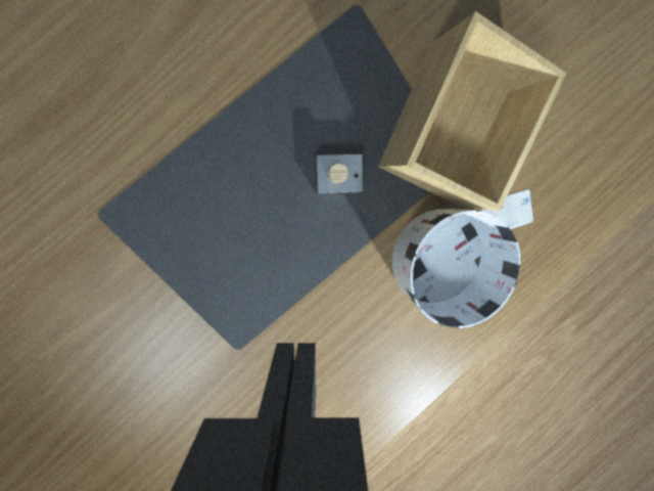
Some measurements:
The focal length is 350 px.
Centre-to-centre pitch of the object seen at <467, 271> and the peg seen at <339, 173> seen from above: 21 cm
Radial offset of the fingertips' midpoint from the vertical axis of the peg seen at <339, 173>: 12 cm
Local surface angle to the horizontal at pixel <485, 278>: 85°
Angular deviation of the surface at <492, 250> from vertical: 5°
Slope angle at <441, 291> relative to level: 0°
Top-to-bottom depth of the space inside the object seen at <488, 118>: 9 cm
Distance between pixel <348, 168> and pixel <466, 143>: 18 cm
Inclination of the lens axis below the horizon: 73°
